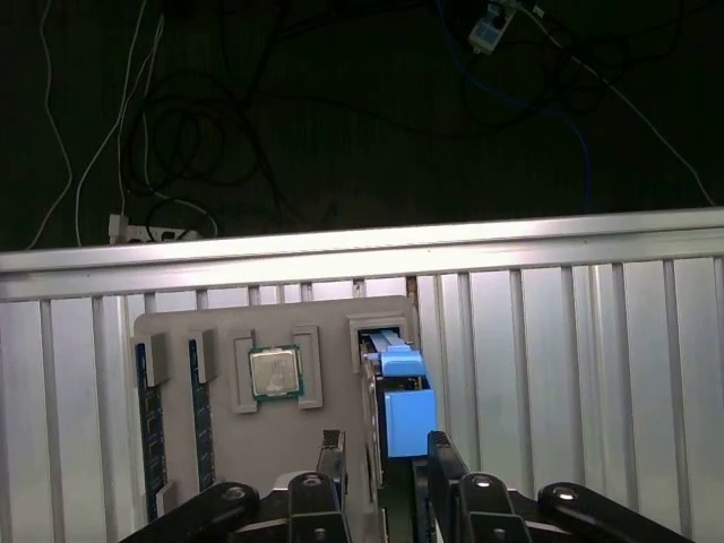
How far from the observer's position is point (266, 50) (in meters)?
1.161

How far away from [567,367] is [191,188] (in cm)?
106.6

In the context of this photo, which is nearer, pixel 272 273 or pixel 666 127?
pixel 272 273

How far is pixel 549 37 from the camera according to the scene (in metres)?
1.170

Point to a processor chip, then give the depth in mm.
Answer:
(275, 371), 318 mm

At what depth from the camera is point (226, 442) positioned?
1.079 ft

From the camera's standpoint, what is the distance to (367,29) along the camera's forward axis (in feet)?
3.810

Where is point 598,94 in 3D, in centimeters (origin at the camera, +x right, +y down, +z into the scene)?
(62.9, -48.6, 117.6)

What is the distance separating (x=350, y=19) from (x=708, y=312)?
1118 mm

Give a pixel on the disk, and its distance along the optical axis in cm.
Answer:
[407, 416], 18.0 cm

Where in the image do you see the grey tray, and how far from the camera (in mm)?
(328, 324), 330 mm

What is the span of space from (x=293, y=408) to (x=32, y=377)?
0.654 ft

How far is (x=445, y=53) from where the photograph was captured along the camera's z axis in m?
1.167

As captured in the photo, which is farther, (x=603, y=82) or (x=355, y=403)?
(x=603, y=82)

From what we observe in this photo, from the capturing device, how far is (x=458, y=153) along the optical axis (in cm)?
117.0

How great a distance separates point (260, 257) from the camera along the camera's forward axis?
0.339 m

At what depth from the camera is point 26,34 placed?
1176mm

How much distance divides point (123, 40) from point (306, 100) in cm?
51.1

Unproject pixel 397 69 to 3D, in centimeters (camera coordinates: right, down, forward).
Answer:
(9.3, -54.4, 116.5)
